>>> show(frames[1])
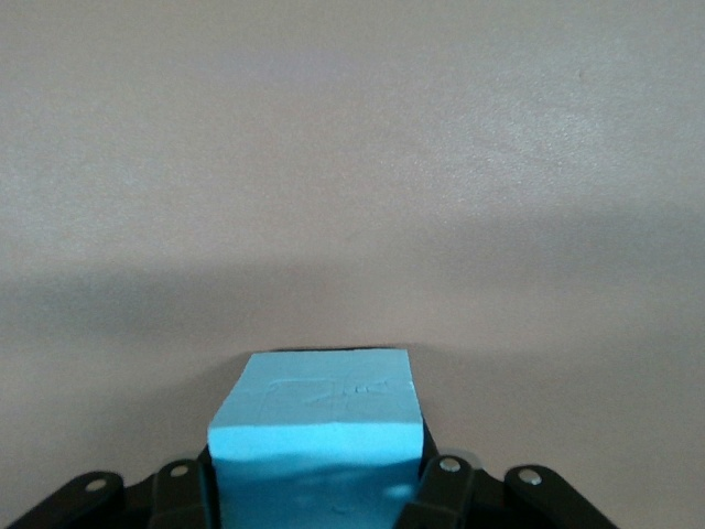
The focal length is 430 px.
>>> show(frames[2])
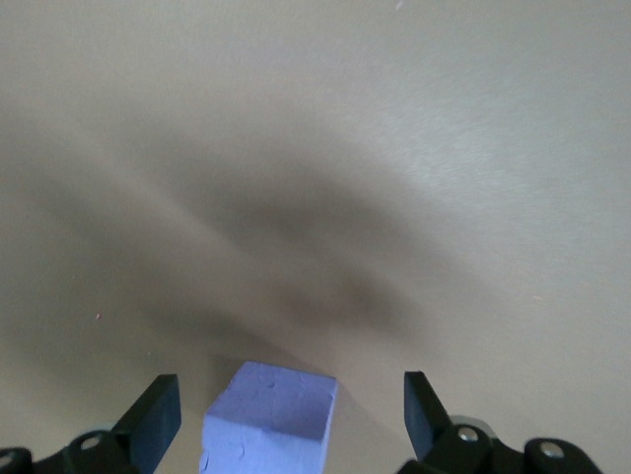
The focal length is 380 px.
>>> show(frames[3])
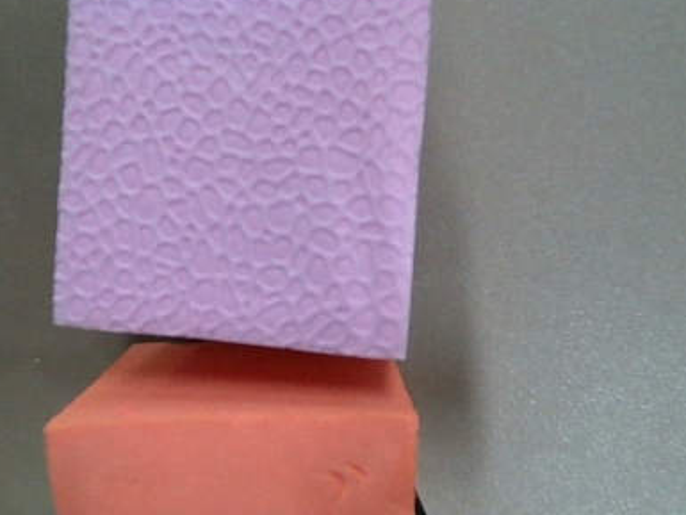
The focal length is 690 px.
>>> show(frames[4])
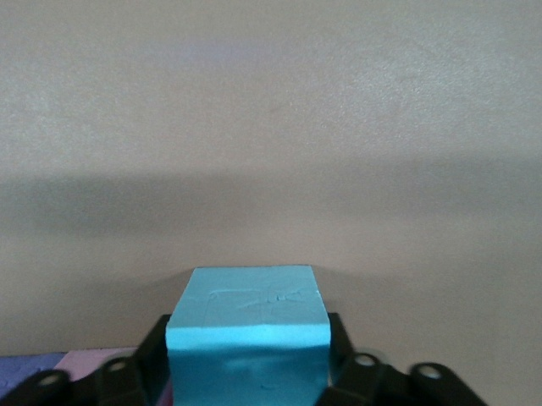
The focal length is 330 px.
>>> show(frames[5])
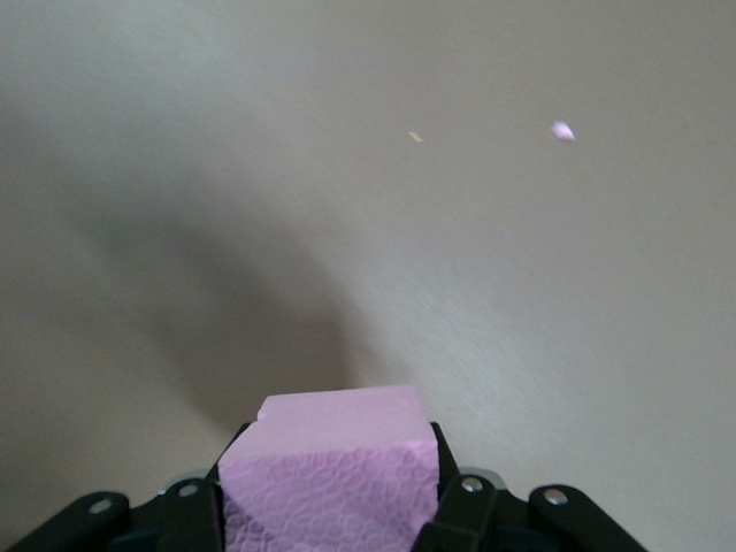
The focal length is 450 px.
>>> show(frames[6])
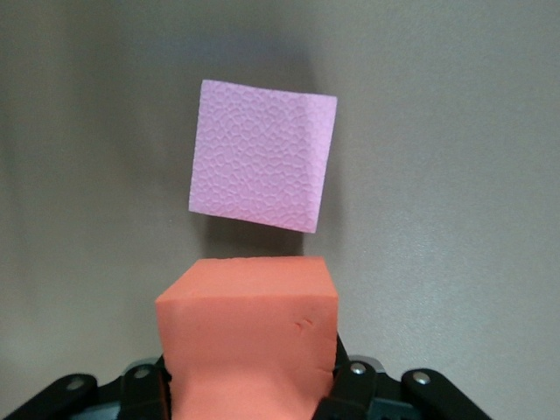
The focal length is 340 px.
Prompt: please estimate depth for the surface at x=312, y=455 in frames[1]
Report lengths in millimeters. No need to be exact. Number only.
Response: 124

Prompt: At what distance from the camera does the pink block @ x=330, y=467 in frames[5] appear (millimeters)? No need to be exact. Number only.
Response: 118

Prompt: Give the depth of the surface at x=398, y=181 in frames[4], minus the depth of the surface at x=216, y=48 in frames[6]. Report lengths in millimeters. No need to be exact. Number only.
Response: -37

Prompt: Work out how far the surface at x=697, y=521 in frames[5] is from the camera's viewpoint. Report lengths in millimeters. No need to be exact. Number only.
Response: 254

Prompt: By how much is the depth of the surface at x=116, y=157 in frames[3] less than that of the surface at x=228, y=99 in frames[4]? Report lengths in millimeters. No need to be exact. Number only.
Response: 47

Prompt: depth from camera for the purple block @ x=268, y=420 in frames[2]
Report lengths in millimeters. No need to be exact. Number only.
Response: 186

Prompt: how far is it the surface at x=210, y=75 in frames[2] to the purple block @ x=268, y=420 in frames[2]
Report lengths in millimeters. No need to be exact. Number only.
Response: 187

